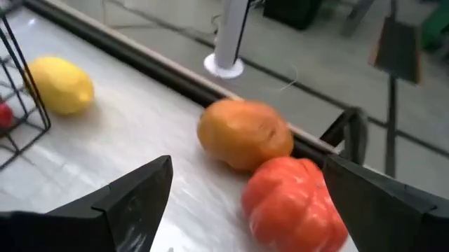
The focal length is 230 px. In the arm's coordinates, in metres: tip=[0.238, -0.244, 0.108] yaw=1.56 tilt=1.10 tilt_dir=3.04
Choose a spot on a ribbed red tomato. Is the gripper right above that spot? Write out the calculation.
Ribbed red tomato: at (295, 204)
Spot straight below the gripper: (215, 238)
Error right in the picture: about 0.045 m
Error up in the picture: about 0.005 m
Picture right, in the arm's axes = (cos(yaw), sin(yaw)) = (cos(1.56), sin(1.56)) = (0.011, 1.000)
Picture up, in the arm's axes = (-sin(yaw), cos(yaw)) = (-1.000, 0.011)
Move = error right * picture right + error up * picture up = 0.045 * (0.011, 1.000) + 0.005 * (-1.000, 0.011) = (-0.005, 0.045) m
New position = tip + move = (0.238, -0.244) + (-0.005, 0.045) = (0.233, -0.199) m
Length of the move = sqrt((-0.005)^2 + 0.045^2) = 0.045 m
Lined up (within 0.02 m)? 0.045 >= 0.02, so no
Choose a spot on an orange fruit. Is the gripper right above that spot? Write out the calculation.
Orange fruit: at (245, 135)
Spot straight below the gripper: (215, 238)
Error right in the picture: about 0.015 m
Error up in the picture: about 0.067 m
Picture right, in the arm's axes = (cos(yaw), sin(yaw)) = (cos(1.56), sin(1.56)) = (0.011, 1.000)
Picture up, in the arm's axes = (-sin(yaw), cos(yaw)) = (-1.000, 0.011)
Move = error right * picture right + error up * picture up = 0.015 * (0.011, 1.000) + 0.067 * (-1.000, 0.011) = (-0.067, 0.016) m
New position = tip + move = (0.238, -0.244) + (-0.067, 0.016) = (0.171, -0.228) m
Length of the move = sqrt((-0.067)^2 + 0.016^2) = 0.069 m
Lined up (within 0.02 m)? 0.069 >= 0.02, so no
